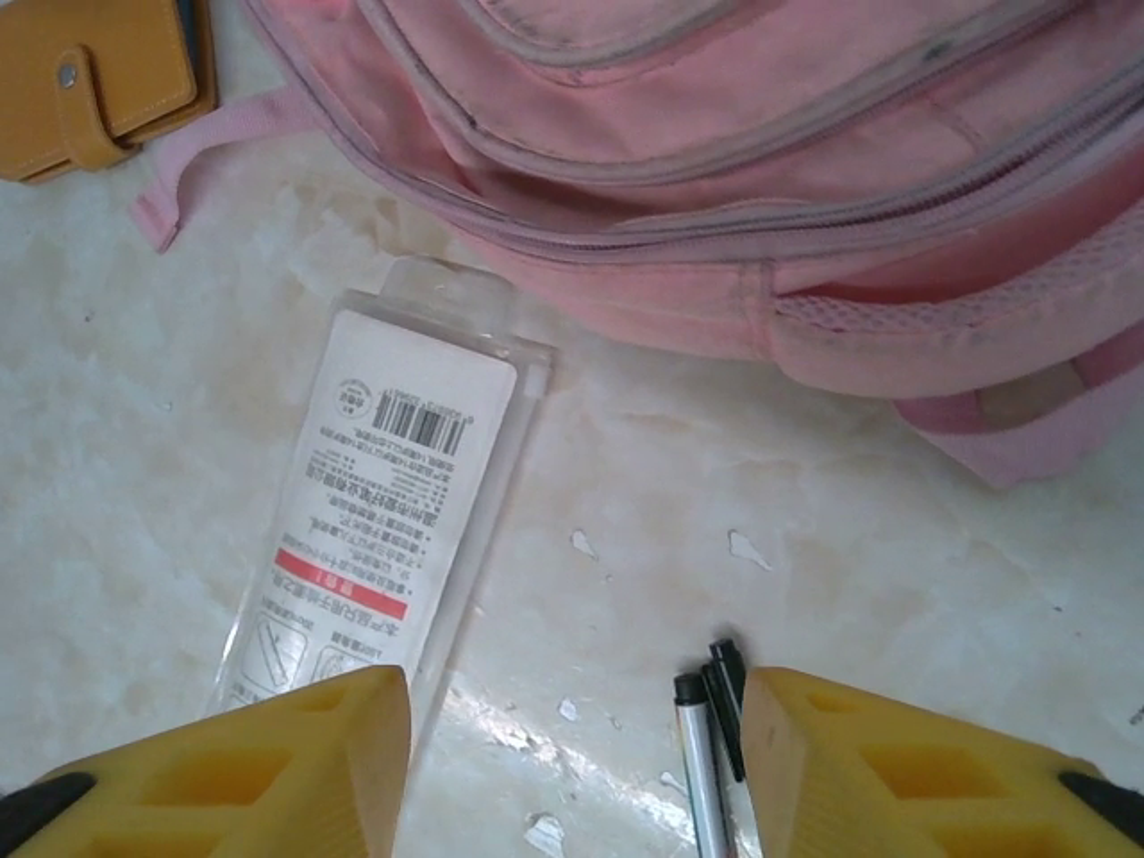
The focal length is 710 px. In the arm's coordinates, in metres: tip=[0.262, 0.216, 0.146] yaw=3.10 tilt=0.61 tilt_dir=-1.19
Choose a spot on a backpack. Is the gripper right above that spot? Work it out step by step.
Backpack: at (880, 197)
Going straight down, the gripper lands at: (691, 589)
Error right in the picture ≈ 0.053 m
Error up in the picture ≈ 0.098 m
Picture right, in the arm's axes = (cos(yaw), sin(yaw)) = (cos(3.10), sin(3.10)) = (-0.999, 0.042)
Picture up, in the arm's axes = (-sin(yaw), cos(yaw)) = (-0.042, -0.999)
Move = error right × picture right + error up × picture up = 0.053 × (-0.999, 0.042) + 0.098 × (-0.042, -0.999) = (-0.057, -0.096) m
Goal = tip + move = (0.262, 0.216) + (-0.057, -0.096) = (0.205, 0.120) m
Length of the move = √((-0.057)² + (-0.096)²) = 0.112 m
Lined up (within 0.02 m)? 0.112 ≥ 0.02, so no
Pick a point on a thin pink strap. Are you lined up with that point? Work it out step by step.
Thin pink strap: at (279, 111)
Going straight down, the gripper lands at: (691, 589)
Error right in the picture ≈ -0.156 m
Error up in the picture ≈ 0.183 m
Picture right, in the arm's axes = (cos(yaw), sin(yaw)) = (cos(3.10), sin(3.10)) = (-0.999, 0.042)
Picture up, in the arm's axes = (-sin(yaw), cos(yaw)) = (-0.042, -0.999)
Move = error right × picture right + error up × picture up = -0.156 × (-0.999, 0.042) + 0.183 × (-0.042, -0.999) = (0.148, -0.189) m
Goal = tip + move = (0.262, 0.216) + (0.148, -0.189) = (0.410, 0.027) m
Length of the move = √(0.148² + (-0.189)²) = 0.240 m
Lined up (within 0.02 m)? 0.240 ≥ 0.02, so no
